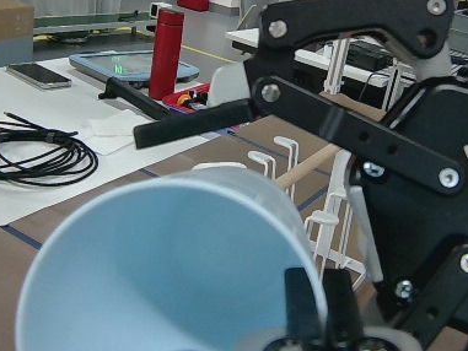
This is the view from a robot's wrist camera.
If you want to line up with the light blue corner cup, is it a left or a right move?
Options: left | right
left
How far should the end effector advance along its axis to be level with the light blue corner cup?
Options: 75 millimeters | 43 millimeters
43 millimeters
